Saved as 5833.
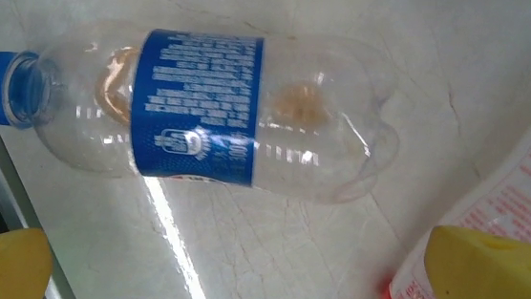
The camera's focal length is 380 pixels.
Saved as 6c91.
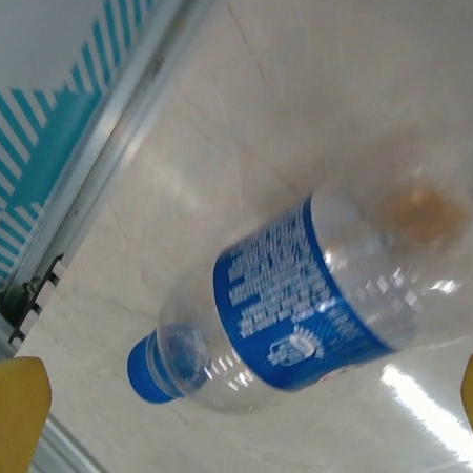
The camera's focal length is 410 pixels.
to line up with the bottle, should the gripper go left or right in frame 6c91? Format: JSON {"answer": "right"}
